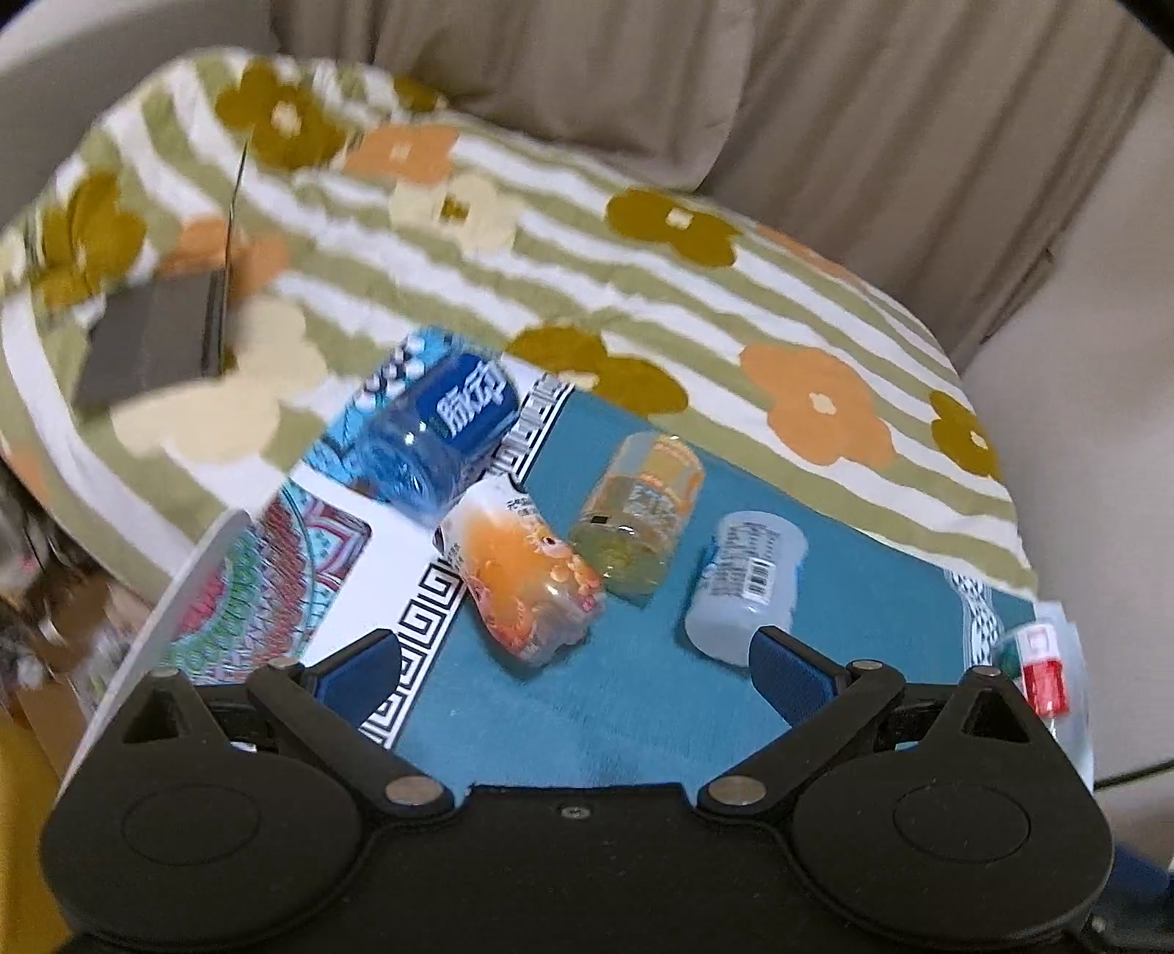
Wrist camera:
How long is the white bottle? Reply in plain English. My estimate is 0.089 meters.
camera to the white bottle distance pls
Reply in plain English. The white bottle sits about 0.274 meters away.
